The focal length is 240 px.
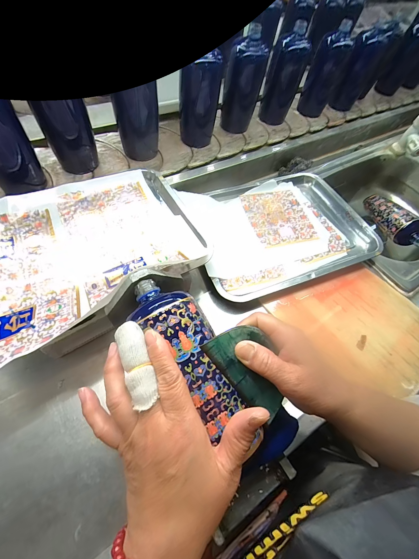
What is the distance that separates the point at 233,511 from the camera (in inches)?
9.94

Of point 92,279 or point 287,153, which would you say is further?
point 287,153

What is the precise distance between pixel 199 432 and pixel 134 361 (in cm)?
7.3

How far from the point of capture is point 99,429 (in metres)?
0.195

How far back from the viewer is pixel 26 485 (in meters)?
0.263

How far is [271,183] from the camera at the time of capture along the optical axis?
1.805ft

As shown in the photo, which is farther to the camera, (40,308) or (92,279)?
(92,279)

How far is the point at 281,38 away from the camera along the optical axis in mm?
552

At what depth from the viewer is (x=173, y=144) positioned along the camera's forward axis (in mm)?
571

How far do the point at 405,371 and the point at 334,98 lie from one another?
0.834m

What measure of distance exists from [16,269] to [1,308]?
0.064m

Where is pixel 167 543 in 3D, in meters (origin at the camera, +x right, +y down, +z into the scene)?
(-0.027, 0.171, 0.157)

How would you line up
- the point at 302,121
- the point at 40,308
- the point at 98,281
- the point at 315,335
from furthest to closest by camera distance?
the point at 302,121 → the point at 315,335 → the point at 98,281 → the point at 40,308

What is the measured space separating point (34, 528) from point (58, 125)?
54.6 cm

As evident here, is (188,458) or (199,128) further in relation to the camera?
(199,128)

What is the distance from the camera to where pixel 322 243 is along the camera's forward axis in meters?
0.476

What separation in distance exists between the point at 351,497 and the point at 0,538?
1.099ft

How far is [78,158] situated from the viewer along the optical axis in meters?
0.466

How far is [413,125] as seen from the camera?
2.243 feet

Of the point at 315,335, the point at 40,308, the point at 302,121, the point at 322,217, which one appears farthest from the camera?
the point at 302,121

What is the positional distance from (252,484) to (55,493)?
21.4cm

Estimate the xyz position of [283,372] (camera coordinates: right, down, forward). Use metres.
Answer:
(0.064, 0.080, 0.210)

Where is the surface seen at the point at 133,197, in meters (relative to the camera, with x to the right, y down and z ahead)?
(-0.139, -0.149, 0.441)
